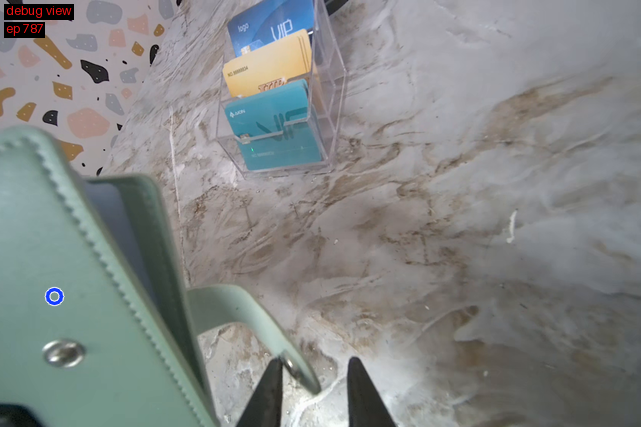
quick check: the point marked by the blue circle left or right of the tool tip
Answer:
Left
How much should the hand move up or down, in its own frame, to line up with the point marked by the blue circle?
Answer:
4.3 centimeters up
